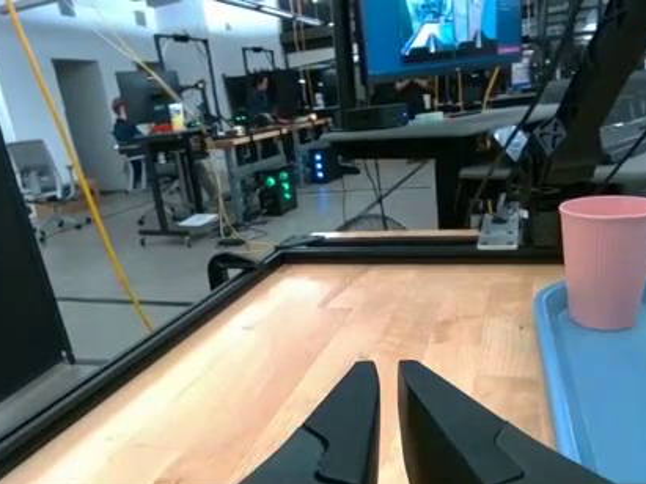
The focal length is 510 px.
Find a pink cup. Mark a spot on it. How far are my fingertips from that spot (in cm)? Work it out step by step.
Where the fingertips would meet: pixel (381, 376), depth ≈ 11.0 cm
Pink cup: pixel (610, 260), depth ≈ 43.0 cm
Forward = object depth - fingertip depth = 43.0 - 11.0 = 32.0 cm
Right of the fingertips ≈ 22.4 cm
Down from the fingertips ≈ -4.3 cm
Total distance = sqrt(forward^2 + right^2 + down^2) = sqrt(32.0^2 + 22.4^2 + (-4.3)^2) = 39.3 cm
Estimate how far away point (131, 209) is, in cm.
547.0
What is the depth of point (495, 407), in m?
0.374
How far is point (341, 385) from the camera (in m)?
0.093
